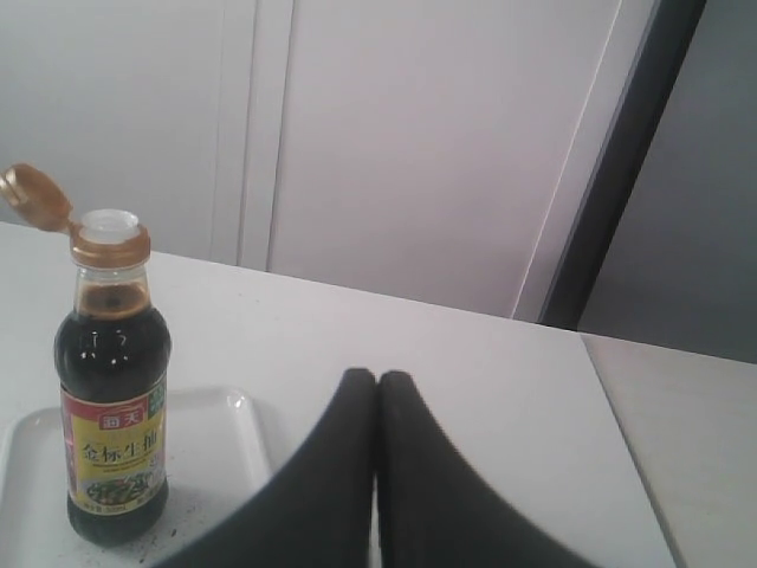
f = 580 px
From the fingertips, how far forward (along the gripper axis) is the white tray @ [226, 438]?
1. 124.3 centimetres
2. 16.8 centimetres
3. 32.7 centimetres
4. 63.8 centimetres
3. 32.7 centimetres

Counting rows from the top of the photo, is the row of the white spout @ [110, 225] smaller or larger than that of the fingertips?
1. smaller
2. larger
1. smaller

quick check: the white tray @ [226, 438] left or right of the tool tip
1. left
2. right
1. left

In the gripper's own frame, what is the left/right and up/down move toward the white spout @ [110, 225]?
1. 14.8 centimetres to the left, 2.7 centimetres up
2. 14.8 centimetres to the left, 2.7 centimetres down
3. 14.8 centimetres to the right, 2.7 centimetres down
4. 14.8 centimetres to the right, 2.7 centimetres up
2. 14.8 centimetres to the left, 2.7 centimetres down

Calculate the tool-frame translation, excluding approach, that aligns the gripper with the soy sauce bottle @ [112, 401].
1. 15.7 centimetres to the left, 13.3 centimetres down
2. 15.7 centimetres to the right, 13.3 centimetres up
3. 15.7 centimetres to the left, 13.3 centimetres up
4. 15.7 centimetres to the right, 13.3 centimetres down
1. 15.7 centimetres to the left, 13.3 centimetres down

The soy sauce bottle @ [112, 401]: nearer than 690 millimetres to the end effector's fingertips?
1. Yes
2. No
1. Yes

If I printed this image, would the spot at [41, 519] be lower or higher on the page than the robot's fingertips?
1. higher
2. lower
2. lower

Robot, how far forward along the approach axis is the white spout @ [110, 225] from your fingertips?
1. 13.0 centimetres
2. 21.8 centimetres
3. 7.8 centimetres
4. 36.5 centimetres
2. 21.8 centimetres

